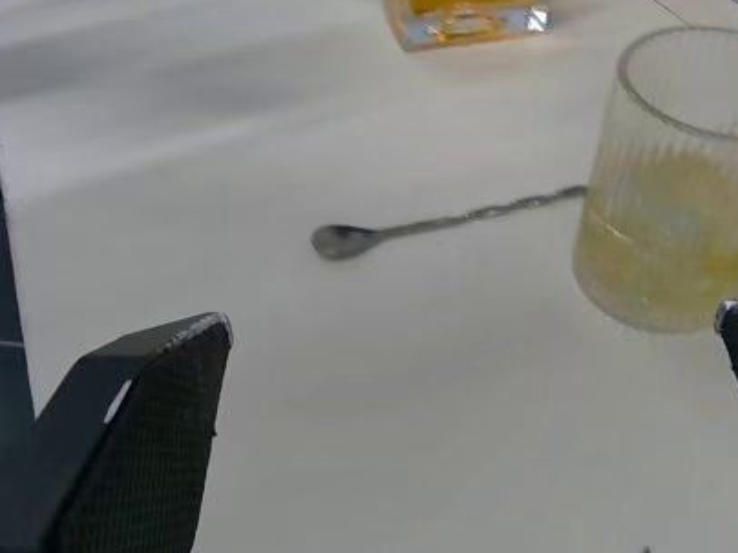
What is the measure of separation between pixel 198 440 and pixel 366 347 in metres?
0.181

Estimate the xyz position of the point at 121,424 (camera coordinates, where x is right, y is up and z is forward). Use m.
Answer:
(-0.023, -0.014, 0.069)

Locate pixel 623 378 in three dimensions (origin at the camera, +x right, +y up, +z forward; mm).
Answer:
(93, -38, 260)

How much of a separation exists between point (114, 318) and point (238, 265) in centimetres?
5.2

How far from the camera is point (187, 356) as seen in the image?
0.089m

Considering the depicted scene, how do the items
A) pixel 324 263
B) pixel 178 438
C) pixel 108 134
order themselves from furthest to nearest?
pixel 108 134
pixel 324 263
pixel 178 438

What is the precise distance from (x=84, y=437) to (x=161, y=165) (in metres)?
0.298

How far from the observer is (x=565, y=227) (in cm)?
31.3

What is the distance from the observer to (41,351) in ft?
0.903

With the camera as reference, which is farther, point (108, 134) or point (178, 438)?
point (108, 134)

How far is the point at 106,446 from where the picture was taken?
6.6 cm

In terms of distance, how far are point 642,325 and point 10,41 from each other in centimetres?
38.0

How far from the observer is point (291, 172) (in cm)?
34.1

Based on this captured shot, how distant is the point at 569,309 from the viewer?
28.3 centimetres

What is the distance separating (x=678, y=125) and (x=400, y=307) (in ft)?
0.401

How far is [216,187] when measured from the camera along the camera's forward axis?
33.5cm

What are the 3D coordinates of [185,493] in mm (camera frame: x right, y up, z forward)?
(-22, -26, 86)

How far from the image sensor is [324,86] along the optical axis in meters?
0.388

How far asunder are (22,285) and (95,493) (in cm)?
26.3

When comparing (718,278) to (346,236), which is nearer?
(718,278)

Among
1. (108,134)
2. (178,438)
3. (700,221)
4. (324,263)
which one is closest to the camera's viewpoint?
(178,438)

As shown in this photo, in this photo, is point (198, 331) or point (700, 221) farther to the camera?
point (700, 221)

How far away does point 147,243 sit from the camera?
12.26 inches
